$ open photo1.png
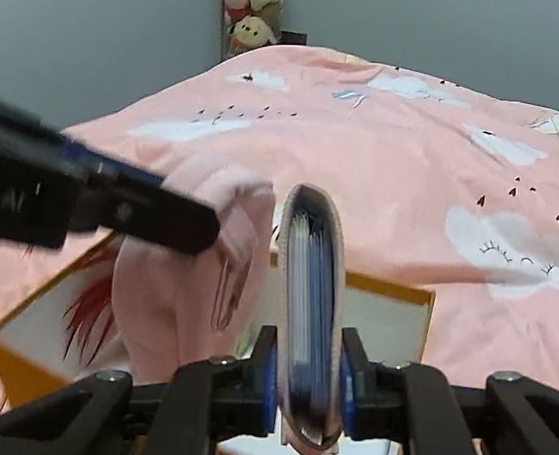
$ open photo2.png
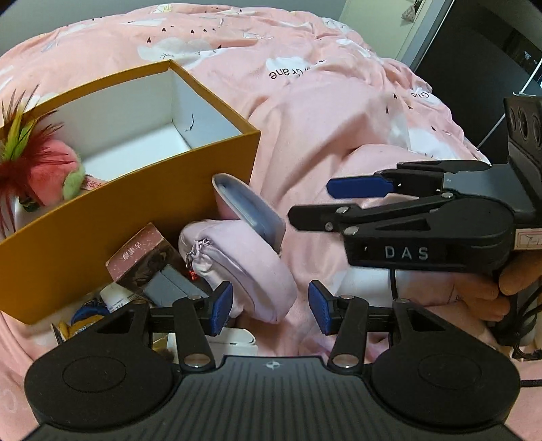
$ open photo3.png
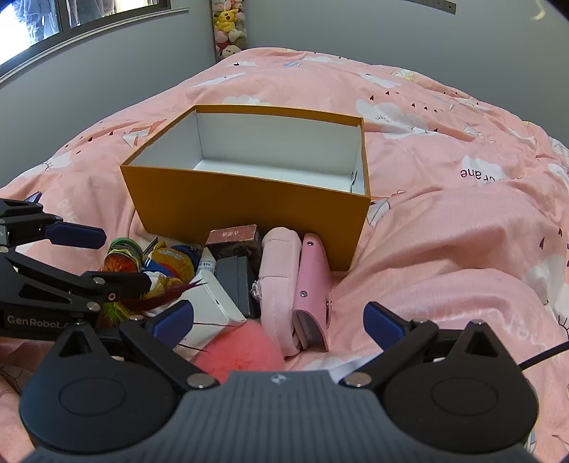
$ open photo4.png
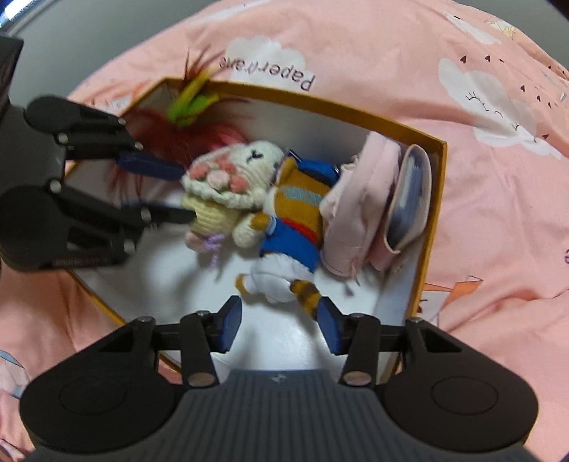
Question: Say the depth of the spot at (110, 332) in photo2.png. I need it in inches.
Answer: It's about 2.8 inches away.

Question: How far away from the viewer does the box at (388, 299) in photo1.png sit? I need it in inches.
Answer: Roughly 16.6 inches.

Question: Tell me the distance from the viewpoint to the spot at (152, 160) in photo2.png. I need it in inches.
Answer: About 12.2 inches.

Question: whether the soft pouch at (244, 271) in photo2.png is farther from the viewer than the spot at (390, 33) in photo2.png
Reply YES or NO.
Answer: NO.

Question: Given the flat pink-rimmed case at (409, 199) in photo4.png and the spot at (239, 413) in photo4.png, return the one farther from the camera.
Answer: The flat pink-rimmed case at (409, 199) in photo4.png is further away.

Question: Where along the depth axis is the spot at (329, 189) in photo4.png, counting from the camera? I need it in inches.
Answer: Close to 8.3 inches.

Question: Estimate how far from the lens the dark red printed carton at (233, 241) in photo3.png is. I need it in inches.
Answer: Maybe 10.7 inches.

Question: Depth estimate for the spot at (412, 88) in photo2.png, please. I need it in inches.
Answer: Roughly 21.9 inches.

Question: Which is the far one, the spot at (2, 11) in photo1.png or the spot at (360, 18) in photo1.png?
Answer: The spot at (360, 18) in photo1.png, I'd say.

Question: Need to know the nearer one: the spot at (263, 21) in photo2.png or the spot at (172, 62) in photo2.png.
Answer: The spot at (172, 62) in photo2.png is nearer the lens.

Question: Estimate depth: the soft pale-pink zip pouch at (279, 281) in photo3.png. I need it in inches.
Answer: The depth is 9.0 inches.

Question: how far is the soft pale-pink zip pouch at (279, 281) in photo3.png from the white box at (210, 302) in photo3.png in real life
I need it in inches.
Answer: Straight line: 2.5 inches.

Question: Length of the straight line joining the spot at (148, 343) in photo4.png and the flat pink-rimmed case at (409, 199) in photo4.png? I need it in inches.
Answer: My estimate is 6.5 inches.

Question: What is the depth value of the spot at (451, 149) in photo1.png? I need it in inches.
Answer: The depth is 27.5 inches.

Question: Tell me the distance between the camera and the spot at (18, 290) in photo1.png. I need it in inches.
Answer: Approximately 19.2 inches.

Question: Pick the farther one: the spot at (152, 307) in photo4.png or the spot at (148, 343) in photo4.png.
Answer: The spot at (152, 307) in photo4.png is further.

